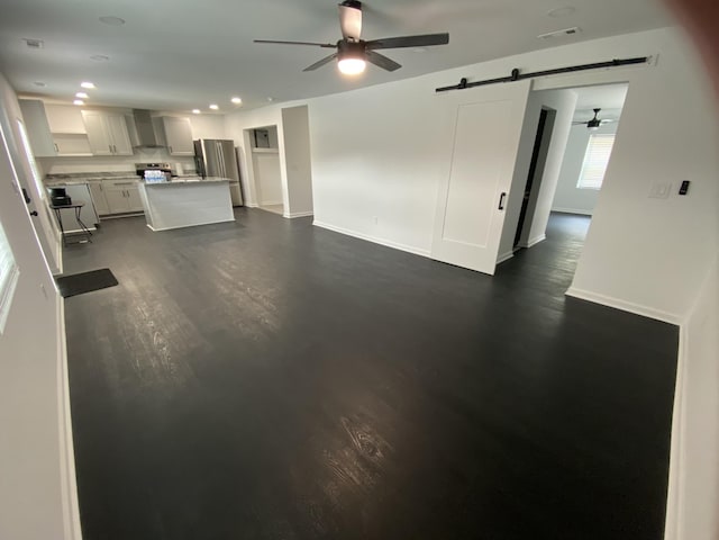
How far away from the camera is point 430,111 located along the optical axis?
4090mm

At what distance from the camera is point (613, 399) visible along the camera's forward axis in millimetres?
2006

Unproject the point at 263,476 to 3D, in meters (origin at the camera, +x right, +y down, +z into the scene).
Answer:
(-0.48, 1.03, 1.51)

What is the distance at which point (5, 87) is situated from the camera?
400 centimetres

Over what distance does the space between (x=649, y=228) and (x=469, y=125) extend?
2.14 meters

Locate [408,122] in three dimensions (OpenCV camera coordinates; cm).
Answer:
(70, -212, 437)

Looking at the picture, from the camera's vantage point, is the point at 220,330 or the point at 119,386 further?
the point at 220,330

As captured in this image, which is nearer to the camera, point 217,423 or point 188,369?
point 217,423

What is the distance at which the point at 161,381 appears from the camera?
83.4 inches

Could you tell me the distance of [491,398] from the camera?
1.99 metres

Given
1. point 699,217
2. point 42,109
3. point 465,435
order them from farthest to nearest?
point 42,109 → point 699,217 → point 465,435

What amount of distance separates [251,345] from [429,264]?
108 inches

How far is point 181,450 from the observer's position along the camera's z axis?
5.38 feet

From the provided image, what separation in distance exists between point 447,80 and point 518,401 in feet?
12.1

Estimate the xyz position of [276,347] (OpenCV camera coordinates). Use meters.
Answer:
(-0.68, 0.63, 2.49)

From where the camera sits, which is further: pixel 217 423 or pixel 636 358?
pixel 636 358

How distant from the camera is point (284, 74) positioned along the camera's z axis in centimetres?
407

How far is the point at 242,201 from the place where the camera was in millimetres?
8805

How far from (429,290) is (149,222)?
19.3 ft

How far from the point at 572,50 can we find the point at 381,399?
11.8ft

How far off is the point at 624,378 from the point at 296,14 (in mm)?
3657

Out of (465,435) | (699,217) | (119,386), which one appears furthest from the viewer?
(699,217)

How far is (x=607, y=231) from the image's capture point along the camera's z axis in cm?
309
